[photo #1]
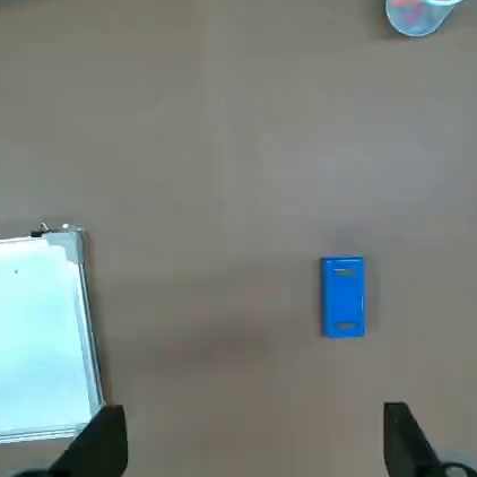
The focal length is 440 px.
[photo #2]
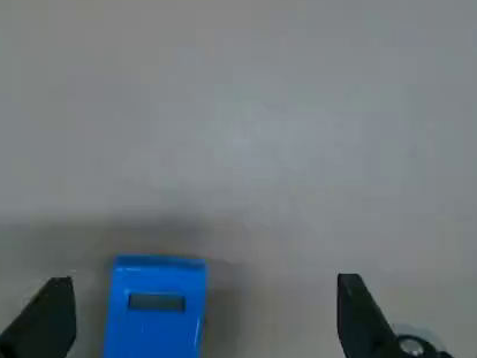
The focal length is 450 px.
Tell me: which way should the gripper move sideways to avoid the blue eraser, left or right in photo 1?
left
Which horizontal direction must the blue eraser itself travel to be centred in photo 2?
right
